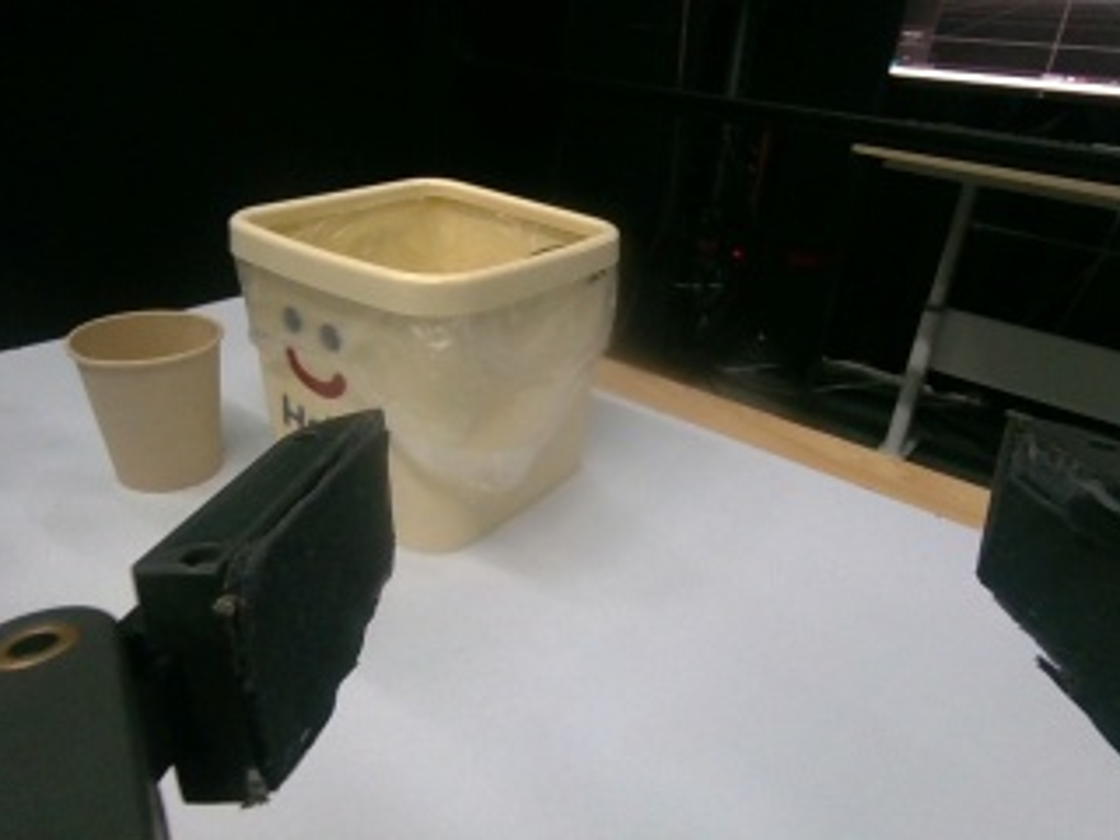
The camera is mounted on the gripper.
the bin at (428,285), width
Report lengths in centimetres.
18.2
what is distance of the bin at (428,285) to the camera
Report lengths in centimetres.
31.6
